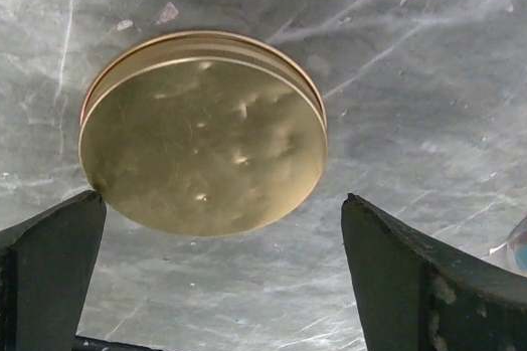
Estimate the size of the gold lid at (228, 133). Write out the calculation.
Actual size ≈ 7.6 cm
Endpoints: (79, 133), (326, 133)
Size in pixels = 326 - 79 = 247 px
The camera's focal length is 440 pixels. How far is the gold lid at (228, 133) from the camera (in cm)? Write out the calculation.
Depth = focal length * actual size / size in pixels = 440 * 7.6 / 247 = 13.5 cm
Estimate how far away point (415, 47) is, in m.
0.133
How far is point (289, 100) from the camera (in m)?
0.128
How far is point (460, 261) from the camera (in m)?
0.088
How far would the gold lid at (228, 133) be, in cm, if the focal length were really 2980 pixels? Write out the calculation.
Depth = focal length * actual size / size in pixels = 2980 * 7.6 / 247 = 91.7 cm
